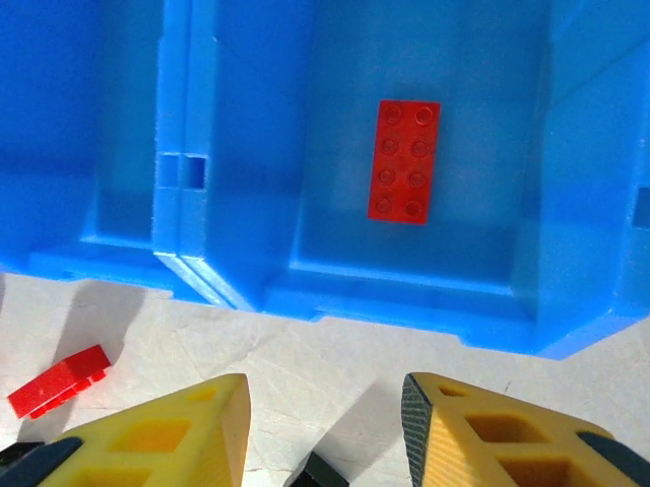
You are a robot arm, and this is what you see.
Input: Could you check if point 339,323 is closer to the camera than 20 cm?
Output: No
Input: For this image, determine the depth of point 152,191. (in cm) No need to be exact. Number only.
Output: 27
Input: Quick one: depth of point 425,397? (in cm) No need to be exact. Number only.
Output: 8
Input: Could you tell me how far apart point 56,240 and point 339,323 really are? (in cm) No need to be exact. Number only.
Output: 18
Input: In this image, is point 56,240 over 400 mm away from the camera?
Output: No
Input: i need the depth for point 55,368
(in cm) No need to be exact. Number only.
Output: 27
